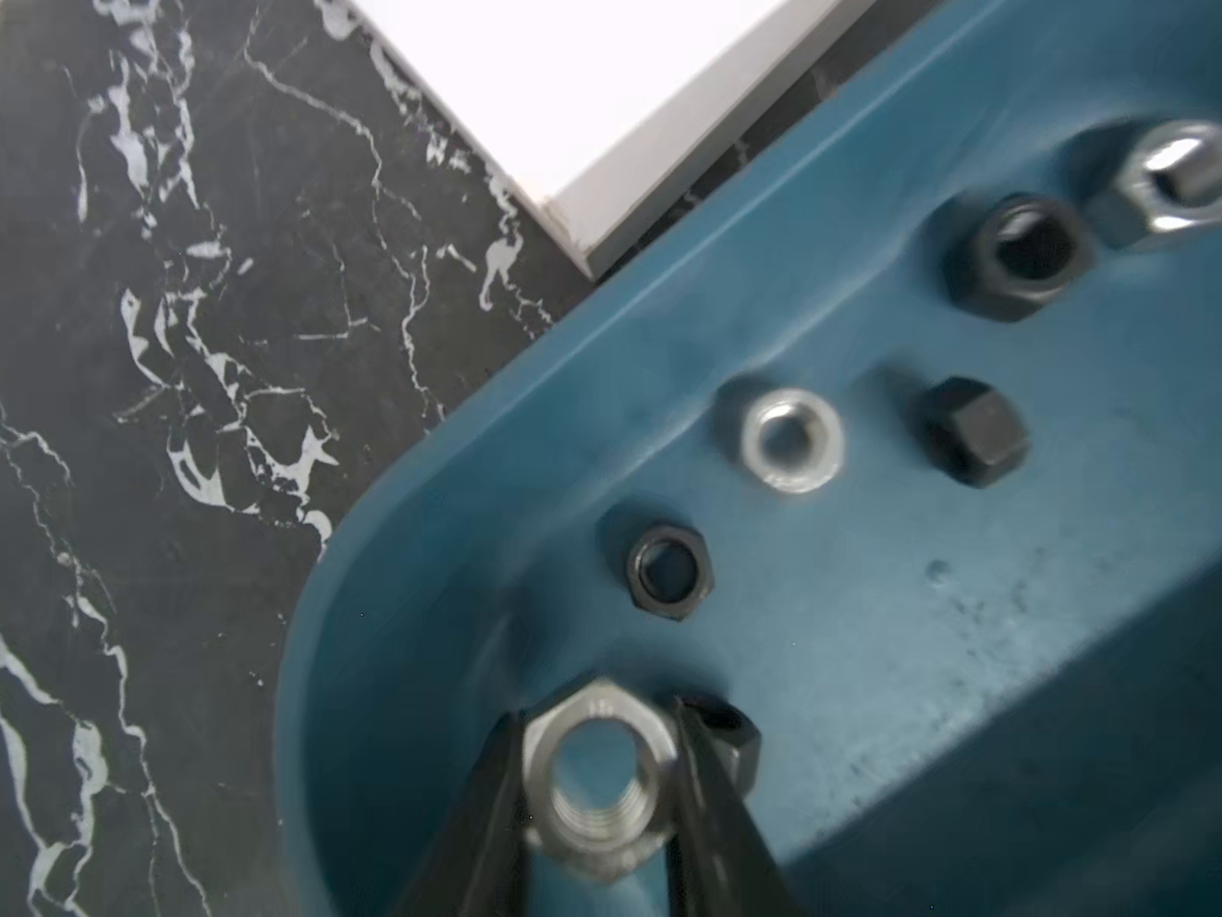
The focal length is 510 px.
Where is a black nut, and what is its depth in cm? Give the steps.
Position in the image: (1027, 253)
Opposite edges: (984, 219), (1053, 300)
Size in pixels = √((1053 - 984)² + (300 - 219)²) = 106 px
Real size ≈ 2.3 cm
Depth = focal length × real size / size in pixels = 510 × 2.3 / 106 = 11.1 cm
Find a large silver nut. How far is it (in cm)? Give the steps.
Position in the image: (1175, 192)
Opposite edges: (1147, 131), (1193, 237)
Size in pixels = √((1193 - 1147)² + (237 - 131)²) = 116 px
Real size ≈ 2.5 cm
Depth = focal length × real size / size in pixels = 510 × 2.5 / 116 = 11.0 cm
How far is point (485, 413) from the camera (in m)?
0.080
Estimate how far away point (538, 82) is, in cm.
13.9
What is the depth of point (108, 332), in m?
0.173
